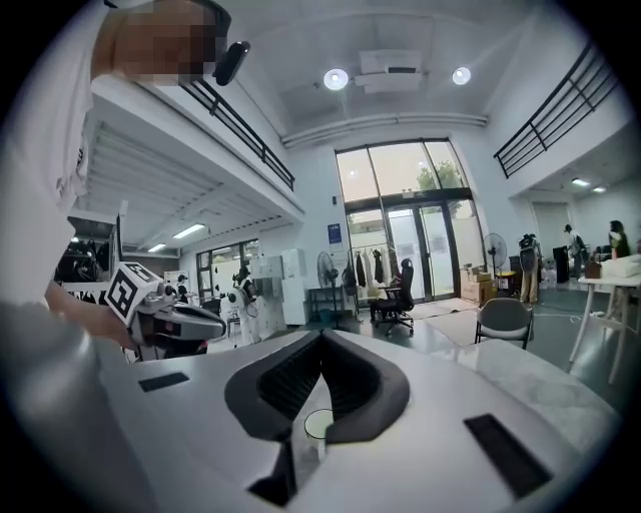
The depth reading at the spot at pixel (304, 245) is 3.59m.
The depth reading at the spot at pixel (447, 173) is 3.09m.
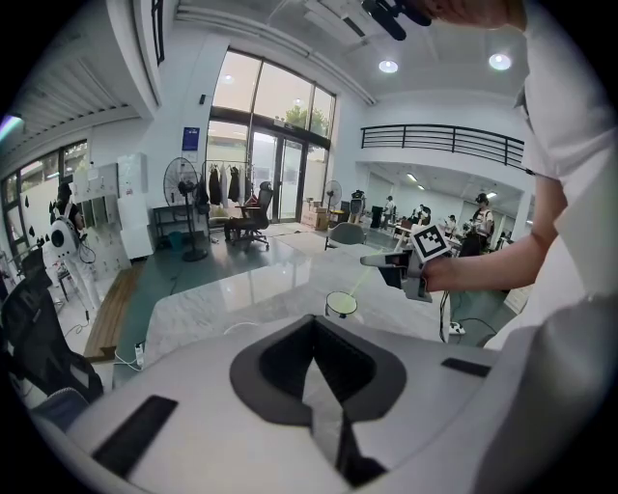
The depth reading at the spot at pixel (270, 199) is 2.36m.
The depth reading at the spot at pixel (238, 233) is 2.68m.
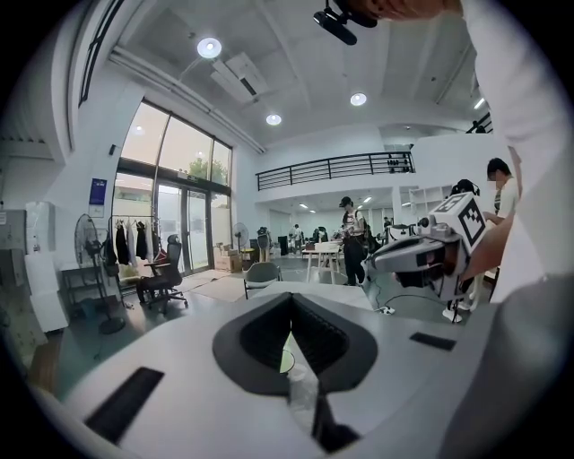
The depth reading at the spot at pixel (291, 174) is 5.13m.
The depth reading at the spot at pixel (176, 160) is 2.69m.
